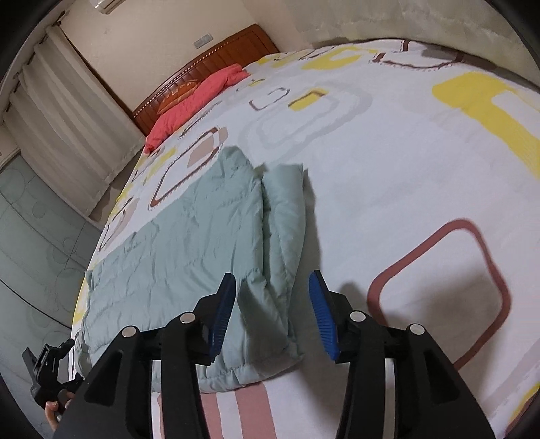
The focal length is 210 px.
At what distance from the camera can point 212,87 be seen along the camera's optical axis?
41.14 inches

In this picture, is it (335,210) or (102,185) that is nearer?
(335,210)

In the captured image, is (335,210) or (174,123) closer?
(335,210)

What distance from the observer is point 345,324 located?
7.3 centimetres

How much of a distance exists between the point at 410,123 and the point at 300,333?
257 mm

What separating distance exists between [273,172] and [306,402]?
202 mm

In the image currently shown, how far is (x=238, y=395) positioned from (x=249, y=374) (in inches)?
1.65

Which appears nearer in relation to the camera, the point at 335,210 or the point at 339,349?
the point at 339,349

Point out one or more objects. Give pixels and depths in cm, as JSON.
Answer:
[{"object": "wooden headboard", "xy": [216, 57], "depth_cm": 125.0}, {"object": "coat", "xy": [189, 236], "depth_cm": 21.1}]

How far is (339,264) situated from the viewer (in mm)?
153

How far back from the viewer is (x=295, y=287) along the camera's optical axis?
159 millimetres

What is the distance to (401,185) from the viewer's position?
159 millimetres

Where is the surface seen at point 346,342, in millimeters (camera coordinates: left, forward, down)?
(-27, 66, 43)

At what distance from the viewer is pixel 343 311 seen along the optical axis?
81 mm

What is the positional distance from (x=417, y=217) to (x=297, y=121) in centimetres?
26.1

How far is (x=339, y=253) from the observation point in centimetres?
15.9

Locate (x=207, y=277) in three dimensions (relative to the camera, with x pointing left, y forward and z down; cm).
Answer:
(5.6, 16.3, 4.2)

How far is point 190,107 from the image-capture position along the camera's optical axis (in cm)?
110.8
